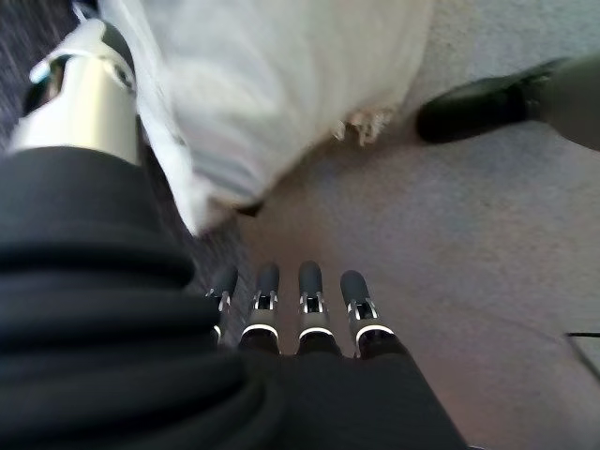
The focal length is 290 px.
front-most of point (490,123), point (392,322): point (490,123)
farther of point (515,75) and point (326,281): point (326,281)
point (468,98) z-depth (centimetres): 37.8
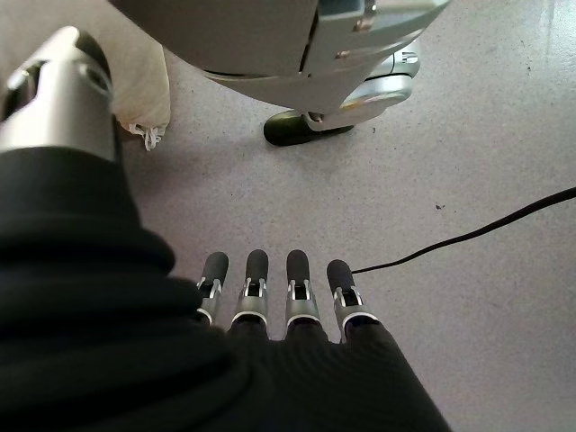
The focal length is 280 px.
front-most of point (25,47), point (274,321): point (25,47)
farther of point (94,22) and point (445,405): point (445,405)
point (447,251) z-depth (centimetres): 65.7
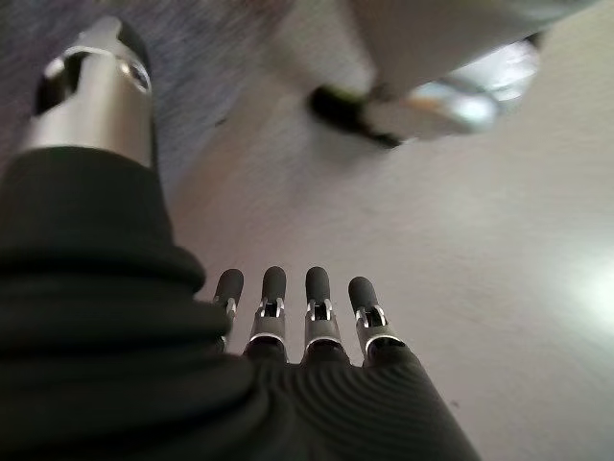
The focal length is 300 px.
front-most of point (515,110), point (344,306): point (515,110)
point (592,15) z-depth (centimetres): 46.5
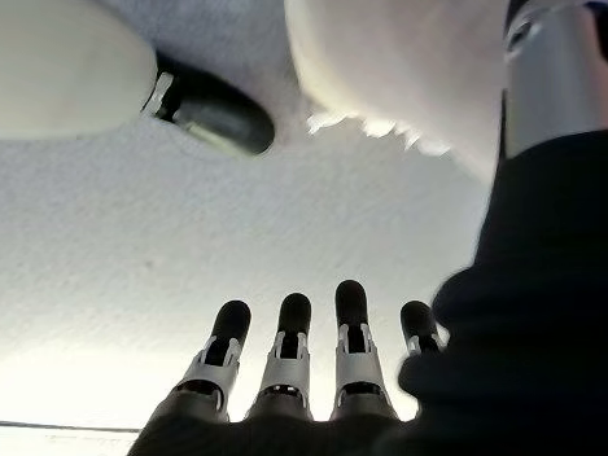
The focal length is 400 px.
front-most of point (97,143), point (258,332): point (97,143)
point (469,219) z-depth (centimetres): 46.5
